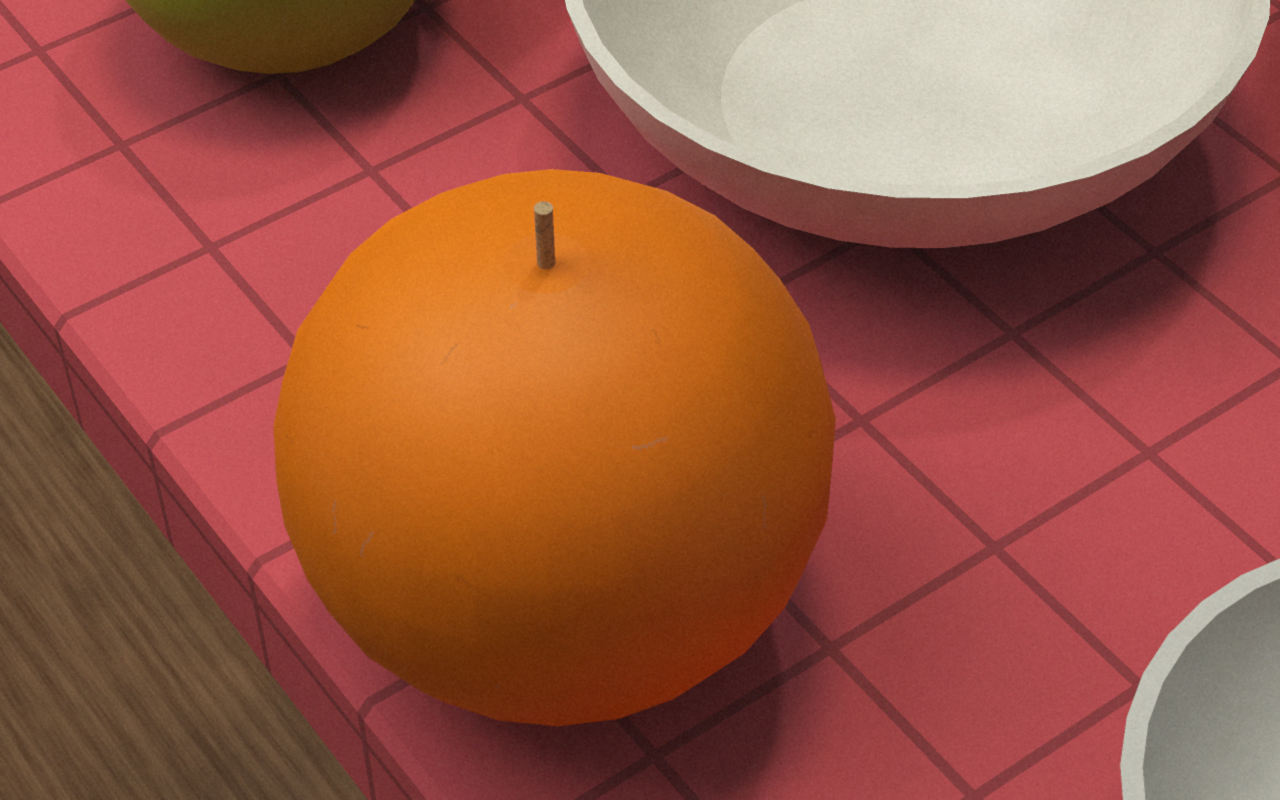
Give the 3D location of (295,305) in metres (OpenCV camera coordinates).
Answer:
(-0.060, -0.017, 0.439)

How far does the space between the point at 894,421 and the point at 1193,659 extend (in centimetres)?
7.9

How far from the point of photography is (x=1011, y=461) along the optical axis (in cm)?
41.3

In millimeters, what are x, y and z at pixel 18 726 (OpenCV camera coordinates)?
(-361, 190, 1460)

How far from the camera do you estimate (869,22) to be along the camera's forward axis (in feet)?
1.583

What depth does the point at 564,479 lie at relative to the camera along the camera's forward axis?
327 mm

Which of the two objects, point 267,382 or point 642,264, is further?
point 267,382

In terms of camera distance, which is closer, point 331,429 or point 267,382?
point 331,429

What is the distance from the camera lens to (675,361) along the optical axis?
0.333m

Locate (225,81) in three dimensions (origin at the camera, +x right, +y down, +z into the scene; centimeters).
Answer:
(-7.9, -6.1, 47.9)

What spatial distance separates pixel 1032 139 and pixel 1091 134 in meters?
0.011

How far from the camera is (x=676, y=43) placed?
469 millimetres

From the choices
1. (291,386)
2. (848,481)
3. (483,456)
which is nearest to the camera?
(483,456)

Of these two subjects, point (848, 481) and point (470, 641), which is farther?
point (848, 481)

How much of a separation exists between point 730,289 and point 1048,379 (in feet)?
0.327

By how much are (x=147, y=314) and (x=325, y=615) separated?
0.247ft

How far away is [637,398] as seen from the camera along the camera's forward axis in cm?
33.0

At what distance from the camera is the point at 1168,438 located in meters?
0.416

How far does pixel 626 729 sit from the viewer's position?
1.241 ft

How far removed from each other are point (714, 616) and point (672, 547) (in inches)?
0.60

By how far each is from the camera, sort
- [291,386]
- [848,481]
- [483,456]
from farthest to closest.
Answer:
[848,481], [291,386], [483,456]

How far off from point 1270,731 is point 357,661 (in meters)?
0.137

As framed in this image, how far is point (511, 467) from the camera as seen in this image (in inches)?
12.88
